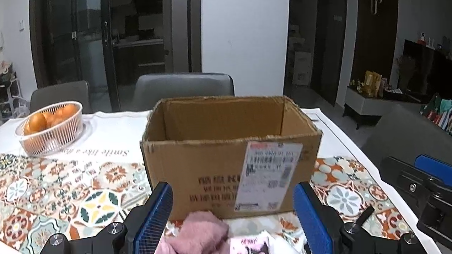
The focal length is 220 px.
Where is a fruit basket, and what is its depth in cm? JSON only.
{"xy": [49, 139], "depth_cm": 44.3}
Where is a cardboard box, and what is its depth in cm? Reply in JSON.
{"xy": [197, 144], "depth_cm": 25.0}
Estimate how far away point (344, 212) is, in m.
0.329
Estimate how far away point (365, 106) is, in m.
2.027
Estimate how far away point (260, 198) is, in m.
0.309
